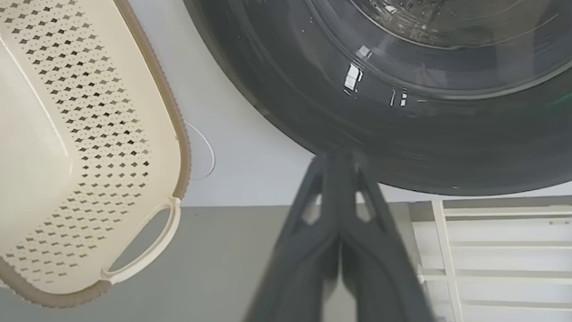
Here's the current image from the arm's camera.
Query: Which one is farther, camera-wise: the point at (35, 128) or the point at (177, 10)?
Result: point at (35, 128)
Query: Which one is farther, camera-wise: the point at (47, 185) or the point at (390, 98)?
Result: point at (47, 185)
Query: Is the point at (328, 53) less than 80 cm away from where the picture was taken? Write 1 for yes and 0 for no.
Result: 1
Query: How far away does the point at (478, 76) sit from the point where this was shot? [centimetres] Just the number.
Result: 36.8
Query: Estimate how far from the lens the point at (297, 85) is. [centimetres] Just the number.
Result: 40.1
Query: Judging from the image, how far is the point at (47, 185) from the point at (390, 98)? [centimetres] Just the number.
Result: 37.6
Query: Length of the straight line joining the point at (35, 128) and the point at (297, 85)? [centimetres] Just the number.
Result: 29.6
